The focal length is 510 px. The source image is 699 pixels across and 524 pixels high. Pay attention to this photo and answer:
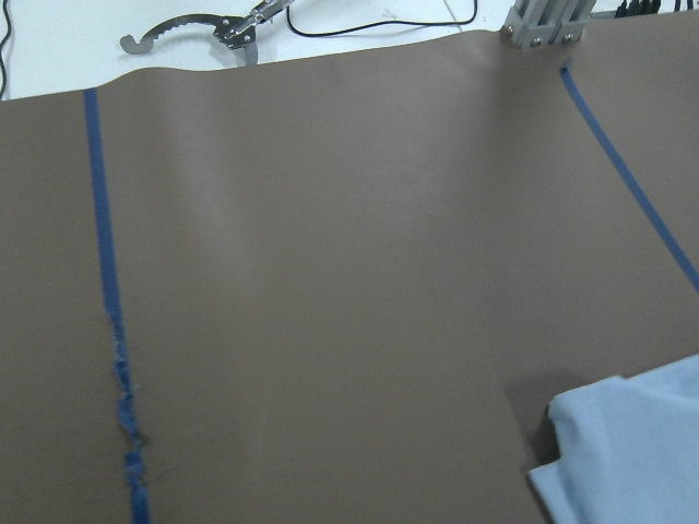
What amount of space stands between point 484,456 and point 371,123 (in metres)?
0.262

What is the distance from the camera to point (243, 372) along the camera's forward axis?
313mm

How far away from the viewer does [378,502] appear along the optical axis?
0.286m

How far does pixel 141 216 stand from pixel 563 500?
1.068 ft

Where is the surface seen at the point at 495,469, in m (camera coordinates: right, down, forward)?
(0.085, 0.121, 0.299)

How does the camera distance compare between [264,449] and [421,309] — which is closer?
[264,449]

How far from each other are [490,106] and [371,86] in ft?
0.336

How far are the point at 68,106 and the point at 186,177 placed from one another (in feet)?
0.387

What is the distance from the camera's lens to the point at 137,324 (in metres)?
0.322

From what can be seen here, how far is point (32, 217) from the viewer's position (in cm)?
35.1

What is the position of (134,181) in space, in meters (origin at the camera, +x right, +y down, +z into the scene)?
(-0.157, -0.061, 0.370)

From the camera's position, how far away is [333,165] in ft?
1.282

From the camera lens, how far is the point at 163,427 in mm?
296

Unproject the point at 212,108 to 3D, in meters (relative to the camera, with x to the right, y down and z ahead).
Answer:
(-0.110, -0.125, 0.407)

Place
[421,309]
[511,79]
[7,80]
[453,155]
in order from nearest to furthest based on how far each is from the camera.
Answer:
1. [421,309]
2. [453,155]
3. [511,79]
4. [7,80]

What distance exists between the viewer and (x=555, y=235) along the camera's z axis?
1.236ft

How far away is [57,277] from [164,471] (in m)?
0.146

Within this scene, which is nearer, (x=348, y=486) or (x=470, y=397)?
(x=348, y=486)

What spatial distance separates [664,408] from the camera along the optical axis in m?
0.322

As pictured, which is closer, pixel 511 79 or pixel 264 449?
pixel 264 449

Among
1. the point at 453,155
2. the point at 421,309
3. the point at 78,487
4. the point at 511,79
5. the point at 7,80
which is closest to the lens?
the point at 78,487

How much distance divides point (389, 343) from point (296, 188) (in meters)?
0.136

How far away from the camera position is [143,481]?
28.2 centimetres
